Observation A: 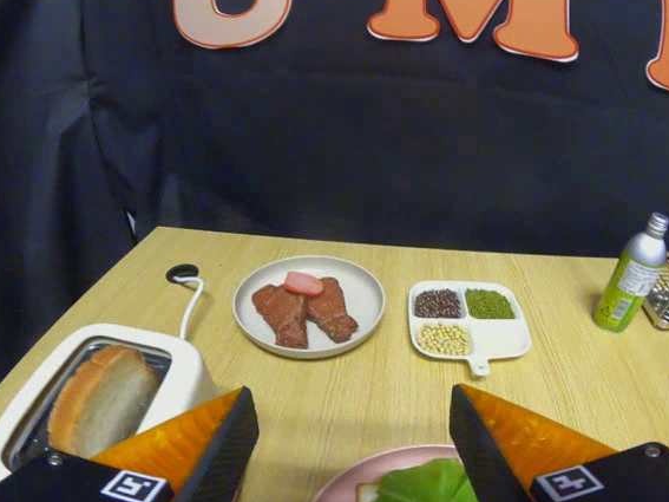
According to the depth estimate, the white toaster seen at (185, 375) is 8.5 inches from the camera.
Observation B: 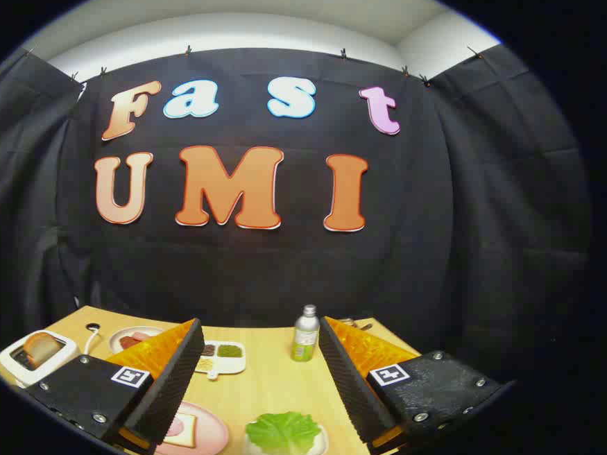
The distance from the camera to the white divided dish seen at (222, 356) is 17.8 inches.
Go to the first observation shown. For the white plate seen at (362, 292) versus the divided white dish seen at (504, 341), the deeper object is the white plate.
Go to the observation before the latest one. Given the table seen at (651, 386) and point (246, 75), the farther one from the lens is point (246, 75).
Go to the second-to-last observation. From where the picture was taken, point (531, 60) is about 20.1 inches away.
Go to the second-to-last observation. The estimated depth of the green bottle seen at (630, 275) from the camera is 15.4 inches.
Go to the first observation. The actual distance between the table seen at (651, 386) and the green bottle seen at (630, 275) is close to 6.8 inches.
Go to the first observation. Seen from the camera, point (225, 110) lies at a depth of 28.2 inches.
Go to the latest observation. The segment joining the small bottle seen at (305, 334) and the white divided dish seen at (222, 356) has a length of 8.6 inches.
